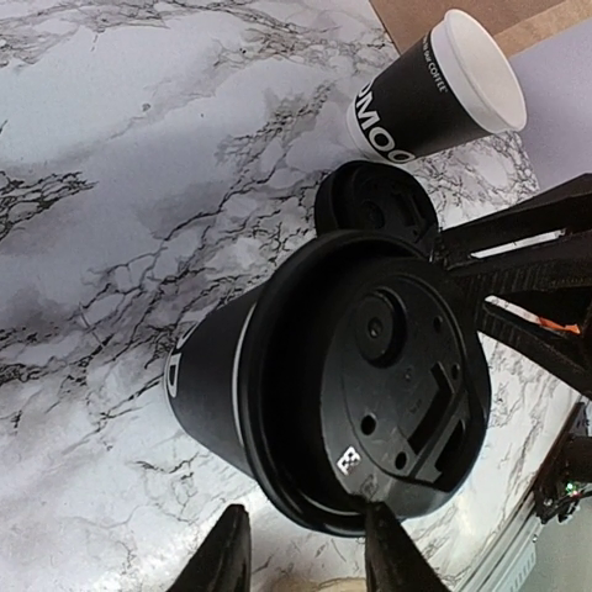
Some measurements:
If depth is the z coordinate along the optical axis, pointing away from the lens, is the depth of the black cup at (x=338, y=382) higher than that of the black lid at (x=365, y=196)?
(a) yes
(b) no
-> (b) no
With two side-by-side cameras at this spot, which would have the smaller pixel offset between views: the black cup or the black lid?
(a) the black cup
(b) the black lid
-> (b) the black lid
